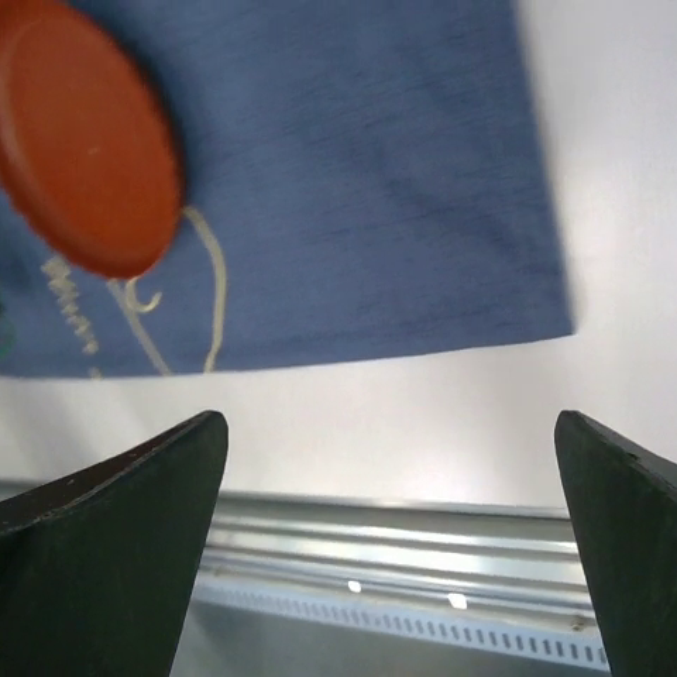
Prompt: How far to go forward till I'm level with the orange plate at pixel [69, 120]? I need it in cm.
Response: 26.2 centimetres

